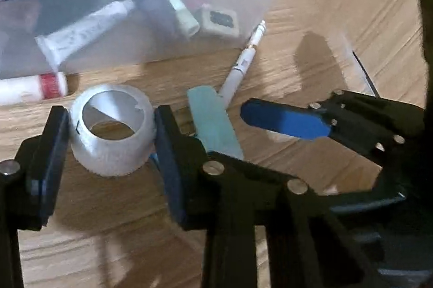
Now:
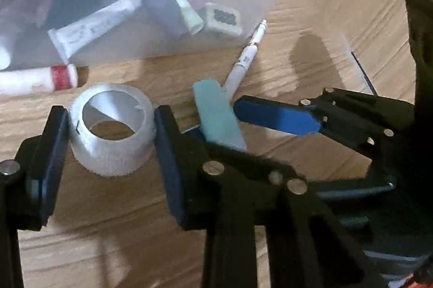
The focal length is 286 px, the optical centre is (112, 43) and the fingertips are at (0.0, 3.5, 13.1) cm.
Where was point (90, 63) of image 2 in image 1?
[81, 69]
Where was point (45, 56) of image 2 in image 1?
[34, 64]
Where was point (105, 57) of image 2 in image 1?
[97, 63]
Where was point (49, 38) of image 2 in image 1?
[37, 45]
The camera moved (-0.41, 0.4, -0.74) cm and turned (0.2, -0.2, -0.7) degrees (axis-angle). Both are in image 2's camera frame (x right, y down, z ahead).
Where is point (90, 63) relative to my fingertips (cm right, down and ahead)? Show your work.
Match in image 1: (81, 69)
Lens distortion: small
Corrected for the turn = (81, 69) rotated by (-0.2, 0.2, 0.7) degrees = (82, 70)
Parallax in x = 82 - 90 = -8 px, too small to triangulate
Estimated depth: about 19.1 cm
Right of the camera = (x - centre x) * depth / focal length = (90 - 112) * 19.1 / 286 = -1.5 cm
Down from the camera = (y - centre y) * depth / focal length = (63 - 43) * 19.1 / 286 = 1.3 cm
From the fingertips = (right, down, depth) - fingertips = (-1.5, 1.3, 19.1) - (0.0, 3.5, 13.1) = (-1.5, -2.2, 6.0) cm
Between the fingers? no
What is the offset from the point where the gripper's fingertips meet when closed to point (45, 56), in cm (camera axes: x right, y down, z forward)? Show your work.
Match in image 1: (34, 64)
Lens distortion: small
Corrected for the turn = (34, 64) rotated by (-0.2, 0.2, 0.7) degrees = (35, 64)
Parallax in x = 35 - 45 = -10 px
Pixels from centre = 35 - 112 = -77 px
Depth = (focal length * move right - pixels from centre * move ahead) / parallax = (286 * (-0.41) - (-77) * (-0.74)) / (-10) = (-117.26 - 56.98) / (-10) = -174.24 / (-10) = 17.4 cm
Right of the camera = (x - centre x) * depth / focal length = (45 - 112) * 17.4 / 286 = -4.1 cm
Down from the camera = (y - centre y) * depth / focal length = (56 - 43) * 17.4 / 286 = 0.8 cm
From the fingertips = (right, down, depth) - fingertips = (-4.1, 0.8, 17.4) - (0.0, 3.5, 13.1) = (-4.1, -2.7, 4.3) cm
Between the fingers? no
